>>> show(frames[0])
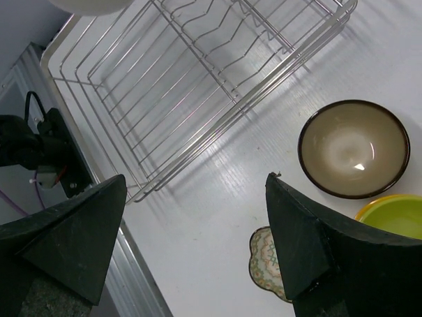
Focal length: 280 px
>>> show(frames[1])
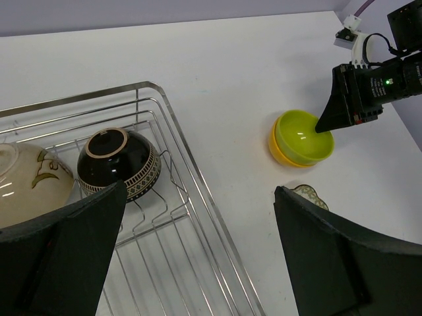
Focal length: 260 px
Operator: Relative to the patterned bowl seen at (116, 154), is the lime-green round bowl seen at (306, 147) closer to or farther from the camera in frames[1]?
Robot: Farther
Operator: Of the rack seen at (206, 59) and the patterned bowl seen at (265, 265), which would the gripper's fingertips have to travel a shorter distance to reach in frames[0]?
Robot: The patterned bowl
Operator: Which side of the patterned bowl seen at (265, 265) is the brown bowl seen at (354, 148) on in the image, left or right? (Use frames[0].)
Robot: Right
